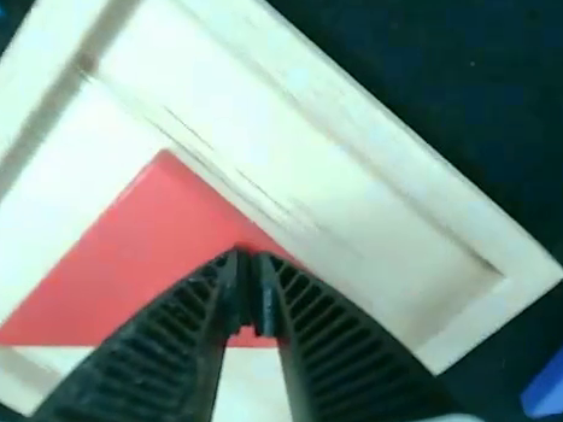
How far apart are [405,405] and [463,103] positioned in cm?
6.2

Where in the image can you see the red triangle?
[124, 267]

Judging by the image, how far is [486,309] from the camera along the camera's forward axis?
5.17 inches

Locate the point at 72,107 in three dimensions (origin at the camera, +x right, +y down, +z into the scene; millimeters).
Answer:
(-45, -22, 118)

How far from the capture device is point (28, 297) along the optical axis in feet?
0.455

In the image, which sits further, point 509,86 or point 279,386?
point 279,386

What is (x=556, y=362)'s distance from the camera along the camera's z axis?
0.454 feet

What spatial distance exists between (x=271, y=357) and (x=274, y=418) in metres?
0.022

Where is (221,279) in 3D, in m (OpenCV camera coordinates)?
(-0.013, 0.015, 0.118)

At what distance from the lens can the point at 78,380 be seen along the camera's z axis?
92mm

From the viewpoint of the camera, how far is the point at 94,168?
12.4cm

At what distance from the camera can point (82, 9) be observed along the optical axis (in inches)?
4.13

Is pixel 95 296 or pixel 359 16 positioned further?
pixel 95 296

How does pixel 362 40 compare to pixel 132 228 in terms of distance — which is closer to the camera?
pixel 362 40

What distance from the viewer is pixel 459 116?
0.376 ft

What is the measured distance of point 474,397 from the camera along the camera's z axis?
5.88 inches

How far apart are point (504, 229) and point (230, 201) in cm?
6.1

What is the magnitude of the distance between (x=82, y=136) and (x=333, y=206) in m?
0.058
